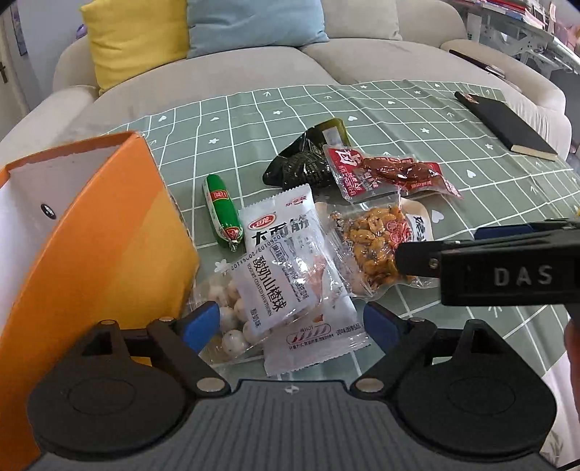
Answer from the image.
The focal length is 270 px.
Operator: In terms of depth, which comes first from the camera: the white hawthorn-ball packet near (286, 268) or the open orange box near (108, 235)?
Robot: It's the open orange box.
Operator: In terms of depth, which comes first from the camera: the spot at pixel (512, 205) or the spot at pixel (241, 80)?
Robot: It's the spot at pixel (512, 205).
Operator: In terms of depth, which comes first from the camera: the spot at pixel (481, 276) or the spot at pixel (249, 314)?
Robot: It's the spot at pixel (481, 276).
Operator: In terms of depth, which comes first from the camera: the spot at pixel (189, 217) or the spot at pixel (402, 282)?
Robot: It's the spot at pixel (402, 282).
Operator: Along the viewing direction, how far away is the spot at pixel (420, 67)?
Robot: About 51.5 cm.
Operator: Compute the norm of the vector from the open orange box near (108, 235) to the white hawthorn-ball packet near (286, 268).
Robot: It comes to 10.0 cm.
